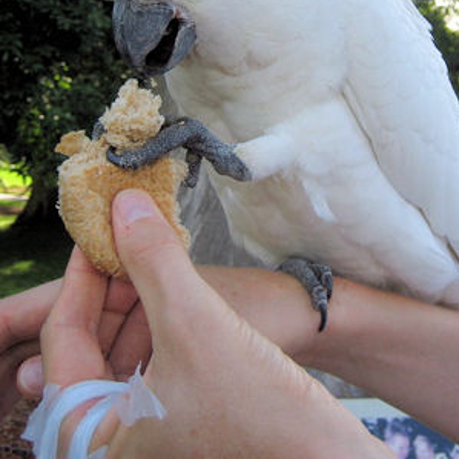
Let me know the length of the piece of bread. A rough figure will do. 4 in
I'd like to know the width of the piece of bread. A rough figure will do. 3 in
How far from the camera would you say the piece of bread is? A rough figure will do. 21 in
